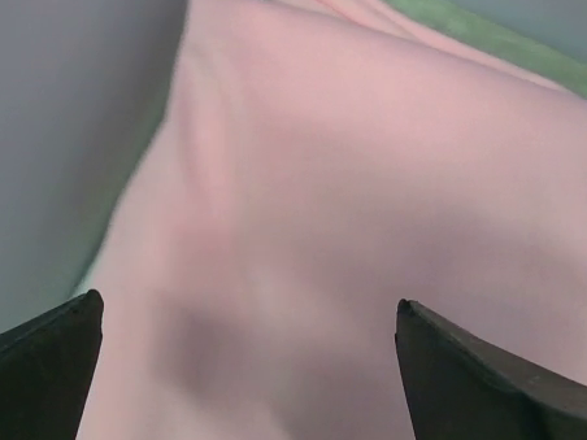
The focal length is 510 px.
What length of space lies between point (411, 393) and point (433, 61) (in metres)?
0.14

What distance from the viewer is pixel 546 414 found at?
7.0 centimetres

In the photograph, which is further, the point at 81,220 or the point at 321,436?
the point at 81,220

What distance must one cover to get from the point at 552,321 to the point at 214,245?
13.3 cm

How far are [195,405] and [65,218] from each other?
0.344 ft

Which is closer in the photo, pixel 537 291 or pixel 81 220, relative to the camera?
pixel 537 291

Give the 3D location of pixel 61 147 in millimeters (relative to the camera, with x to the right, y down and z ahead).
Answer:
(-95, -30, 205)

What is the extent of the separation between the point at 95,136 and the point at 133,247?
0.05 metres

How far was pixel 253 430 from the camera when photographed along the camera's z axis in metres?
0.20

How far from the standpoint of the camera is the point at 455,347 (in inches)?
4.10

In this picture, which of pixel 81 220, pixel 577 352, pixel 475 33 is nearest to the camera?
pixel 577 352

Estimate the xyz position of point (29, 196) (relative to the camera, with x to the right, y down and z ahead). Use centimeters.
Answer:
(-10.8, -1.0, 20.2)

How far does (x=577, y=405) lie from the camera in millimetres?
73

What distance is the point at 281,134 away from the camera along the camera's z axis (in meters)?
0.21

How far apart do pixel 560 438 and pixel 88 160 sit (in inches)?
8.28

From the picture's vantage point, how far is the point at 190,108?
221mm

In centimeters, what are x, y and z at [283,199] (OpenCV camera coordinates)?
(-0.4, -0.8, 21.0)

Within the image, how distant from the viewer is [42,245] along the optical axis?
22.5 cm

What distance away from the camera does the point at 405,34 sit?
214 mm

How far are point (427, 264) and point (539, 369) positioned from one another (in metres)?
0.10

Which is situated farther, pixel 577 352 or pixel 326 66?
pixel 326 66

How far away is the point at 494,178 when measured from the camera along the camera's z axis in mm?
200

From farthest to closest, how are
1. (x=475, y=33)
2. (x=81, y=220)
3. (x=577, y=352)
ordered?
(x=81, y=220) > (x=475, y=33) > (x=577, y=352)
